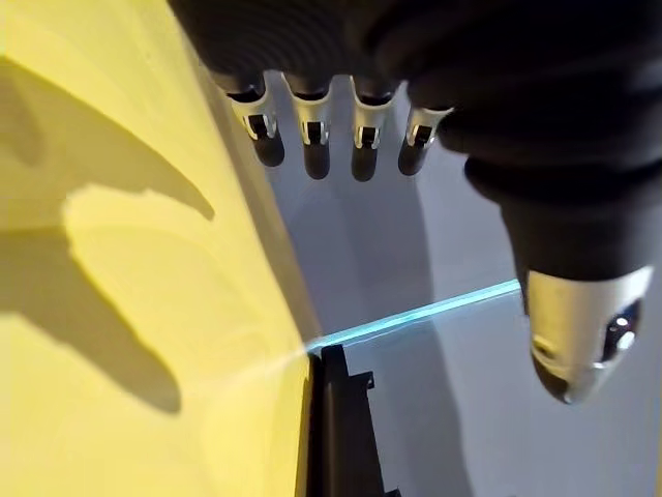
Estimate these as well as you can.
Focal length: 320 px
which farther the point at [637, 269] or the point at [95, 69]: point at [95, 69]
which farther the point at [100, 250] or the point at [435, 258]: point at [435, 258]
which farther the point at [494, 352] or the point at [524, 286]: point at [494, 352]
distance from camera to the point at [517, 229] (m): 0.074
